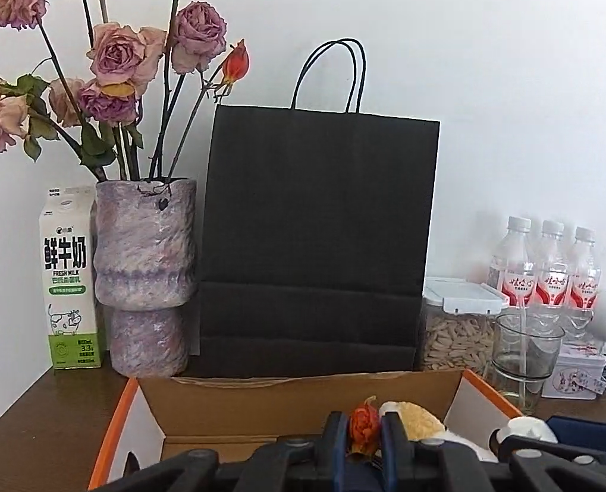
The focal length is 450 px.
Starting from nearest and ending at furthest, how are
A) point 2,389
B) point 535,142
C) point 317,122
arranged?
point 317,122 < point 535,142 < point 2,389

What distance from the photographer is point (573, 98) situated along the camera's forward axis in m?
0.572

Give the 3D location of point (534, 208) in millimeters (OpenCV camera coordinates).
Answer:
(341, -66, 598)

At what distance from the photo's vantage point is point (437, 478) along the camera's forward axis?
83mm

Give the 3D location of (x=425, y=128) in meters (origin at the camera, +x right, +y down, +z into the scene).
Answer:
(0.130, -0.133, 0.465)

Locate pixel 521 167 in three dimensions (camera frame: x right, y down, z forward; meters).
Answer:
(0.314, -0.125, 0.590)

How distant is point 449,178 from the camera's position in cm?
59.4

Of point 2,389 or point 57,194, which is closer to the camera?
point 57,194

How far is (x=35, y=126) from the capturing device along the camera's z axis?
0.416 meters

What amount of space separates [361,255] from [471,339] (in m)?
0.174

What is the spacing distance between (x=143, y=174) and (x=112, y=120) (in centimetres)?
13.9

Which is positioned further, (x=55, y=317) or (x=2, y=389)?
(x=2, y=389)

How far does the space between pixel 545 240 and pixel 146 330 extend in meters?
0.554

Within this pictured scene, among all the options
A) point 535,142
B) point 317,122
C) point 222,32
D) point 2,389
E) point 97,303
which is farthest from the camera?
point 2,389

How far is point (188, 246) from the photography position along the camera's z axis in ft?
1.710

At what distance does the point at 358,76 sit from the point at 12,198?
1.800ft

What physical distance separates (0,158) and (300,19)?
501 mm

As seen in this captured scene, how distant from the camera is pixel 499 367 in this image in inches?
18.84

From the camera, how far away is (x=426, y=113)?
1.905 feet

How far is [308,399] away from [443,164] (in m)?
0.374

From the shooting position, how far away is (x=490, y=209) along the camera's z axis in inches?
23.62

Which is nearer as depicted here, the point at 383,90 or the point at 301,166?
the point at 301,166

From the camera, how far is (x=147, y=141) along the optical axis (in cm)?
56.5
